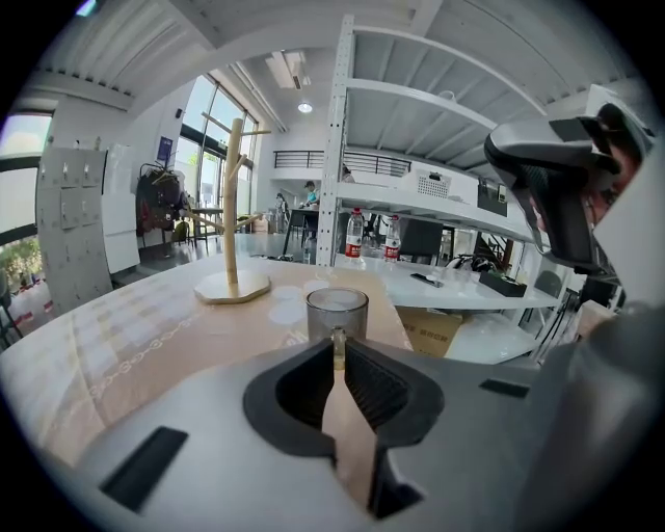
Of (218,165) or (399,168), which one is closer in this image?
(218,165)

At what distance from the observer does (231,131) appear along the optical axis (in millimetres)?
211

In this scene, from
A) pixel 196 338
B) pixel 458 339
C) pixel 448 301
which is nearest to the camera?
pixel 196 338

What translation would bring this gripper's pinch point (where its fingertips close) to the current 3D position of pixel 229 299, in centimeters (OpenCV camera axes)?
(-19.3, 1.2, 12.8)

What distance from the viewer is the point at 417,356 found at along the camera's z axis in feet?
0.232

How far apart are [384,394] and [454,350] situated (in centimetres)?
102.1

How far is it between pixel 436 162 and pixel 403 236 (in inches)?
25.27

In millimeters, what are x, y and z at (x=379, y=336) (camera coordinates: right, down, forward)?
(61, 104, 204)

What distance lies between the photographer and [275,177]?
6183mm

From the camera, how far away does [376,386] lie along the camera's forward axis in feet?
0.233

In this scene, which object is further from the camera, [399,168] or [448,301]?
[399,168]

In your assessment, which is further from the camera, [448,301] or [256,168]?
[256,168]

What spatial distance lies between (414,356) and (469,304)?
77.3 centimetres

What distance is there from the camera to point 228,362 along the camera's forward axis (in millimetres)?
133

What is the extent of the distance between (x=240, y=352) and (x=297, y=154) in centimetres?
761.7

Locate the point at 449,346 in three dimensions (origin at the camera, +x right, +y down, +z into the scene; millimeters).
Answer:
(638, 476, 709)

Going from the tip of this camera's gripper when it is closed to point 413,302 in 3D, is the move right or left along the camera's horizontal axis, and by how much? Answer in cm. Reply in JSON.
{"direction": "right", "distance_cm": 29.6}

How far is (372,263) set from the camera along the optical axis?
0.996 metres

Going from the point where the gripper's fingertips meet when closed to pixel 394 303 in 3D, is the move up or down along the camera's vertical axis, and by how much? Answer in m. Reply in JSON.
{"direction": "down", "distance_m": 0.108}

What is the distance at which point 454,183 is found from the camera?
10.956ft

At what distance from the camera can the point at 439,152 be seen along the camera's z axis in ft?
2.669

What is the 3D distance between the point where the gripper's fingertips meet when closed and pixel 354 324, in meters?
0.010

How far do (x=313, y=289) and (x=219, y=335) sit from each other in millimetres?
201

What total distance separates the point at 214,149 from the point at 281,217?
11.258 ft

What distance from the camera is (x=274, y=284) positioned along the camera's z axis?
0.341 metres

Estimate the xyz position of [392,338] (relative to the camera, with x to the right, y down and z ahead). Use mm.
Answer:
(79, 107, 201)

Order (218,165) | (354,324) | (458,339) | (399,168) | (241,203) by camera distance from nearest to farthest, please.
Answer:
1. (354,324)
2. (458,339)
3. (218,165)
4. (241,203)
5. (399,168)
